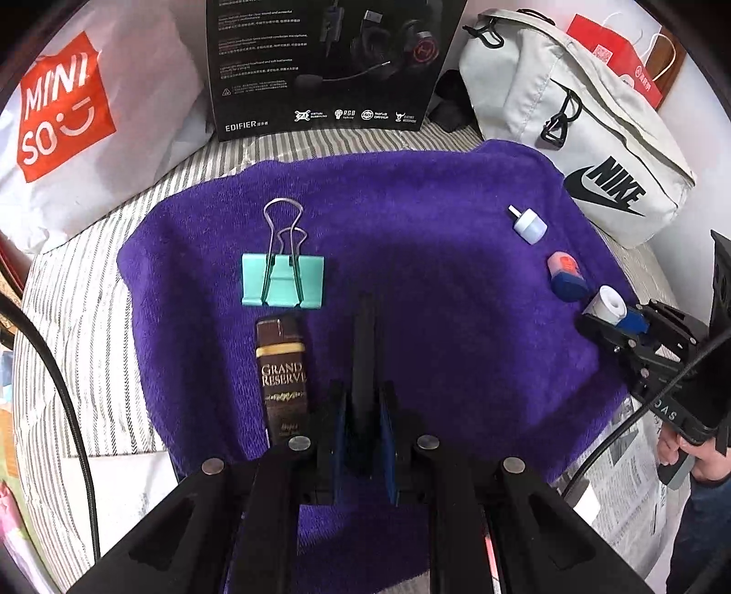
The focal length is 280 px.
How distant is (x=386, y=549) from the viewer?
98 mm

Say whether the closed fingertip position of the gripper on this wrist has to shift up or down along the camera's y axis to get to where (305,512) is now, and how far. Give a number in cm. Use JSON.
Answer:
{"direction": "down", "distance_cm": 5.3}

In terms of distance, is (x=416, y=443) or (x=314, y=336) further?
(x=314, y=336)

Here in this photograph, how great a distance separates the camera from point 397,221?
0.177 meters

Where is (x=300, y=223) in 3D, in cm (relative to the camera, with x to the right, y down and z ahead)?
(-3.7, -5.7, 16.1)

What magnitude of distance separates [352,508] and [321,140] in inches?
10.82

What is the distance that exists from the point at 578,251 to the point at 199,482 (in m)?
0.306

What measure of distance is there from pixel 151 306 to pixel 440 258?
163mm

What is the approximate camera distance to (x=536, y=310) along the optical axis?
6.63 inches

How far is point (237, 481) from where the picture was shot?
65mm

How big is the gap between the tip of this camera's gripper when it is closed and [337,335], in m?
0.030

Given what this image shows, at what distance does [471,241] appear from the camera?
18.2cm

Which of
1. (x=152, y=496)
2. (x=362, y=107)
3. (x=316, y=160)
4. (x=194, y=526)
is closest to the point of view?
(x=194, y=526)

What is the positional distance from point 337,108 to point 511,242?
195 millimetres

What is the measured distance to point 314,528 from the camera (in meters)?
0.099

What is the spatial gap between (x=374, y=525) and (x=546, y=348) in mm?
149

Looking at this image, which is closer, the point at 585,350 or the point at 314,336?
the point at 314,336

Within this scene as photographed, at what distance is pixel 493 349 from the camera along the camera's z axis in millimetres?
150

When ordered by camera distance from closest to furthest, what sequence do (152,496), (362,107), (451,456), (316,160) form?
(451,456)
(152,496)
(316,160)
(362,107)

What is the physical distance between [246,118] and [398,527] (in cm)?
31.2

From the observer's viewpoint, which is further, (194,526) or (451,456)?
(451,456)

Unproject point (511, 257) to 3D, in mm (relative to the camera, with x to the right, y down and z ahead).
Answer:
(112, -44, 184)

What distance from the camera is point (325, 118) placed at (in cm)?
21.6

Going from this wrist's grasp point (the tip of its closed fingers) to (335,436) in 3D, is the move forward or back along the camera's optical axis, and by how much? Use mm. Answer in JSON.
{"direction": "back", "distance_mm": 47}

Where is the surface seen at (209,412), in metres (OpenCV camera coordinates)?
(-0.066, 0.041, 0.104)

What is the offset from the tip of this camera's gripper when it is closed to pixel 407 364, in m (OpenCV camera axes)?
(0.023, -0.011, 0.008)

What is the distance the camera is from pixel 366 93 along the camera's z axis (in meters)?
0.198
